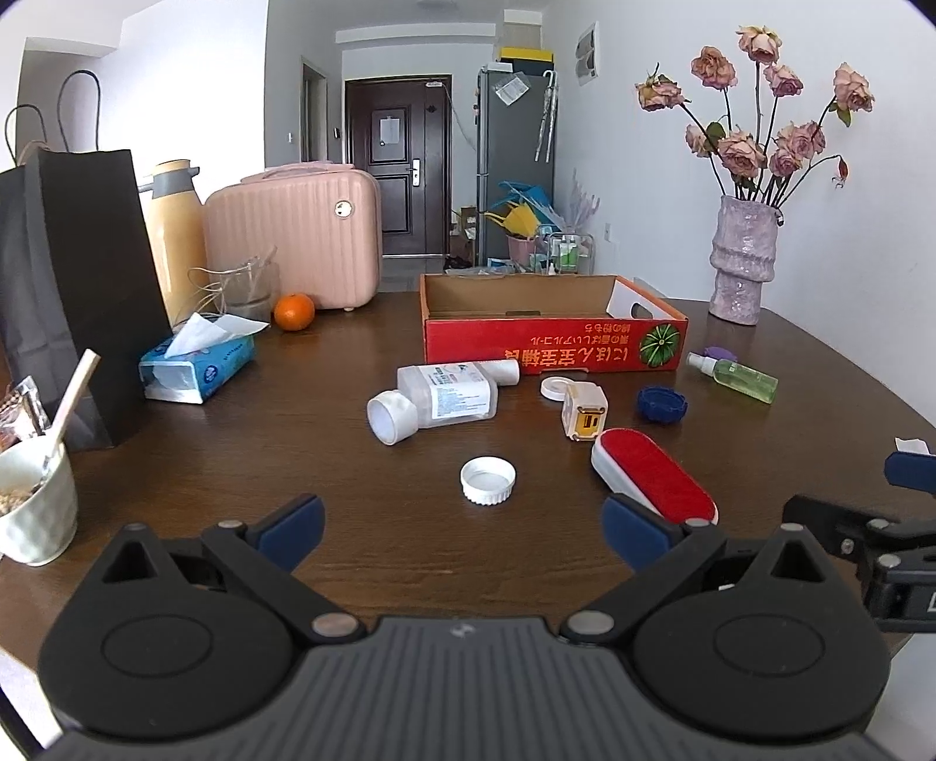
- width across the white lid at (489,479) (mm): 40
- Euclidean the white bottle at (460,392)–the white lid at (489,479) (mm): 97
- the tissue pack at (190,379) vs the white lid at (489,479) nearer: white lid
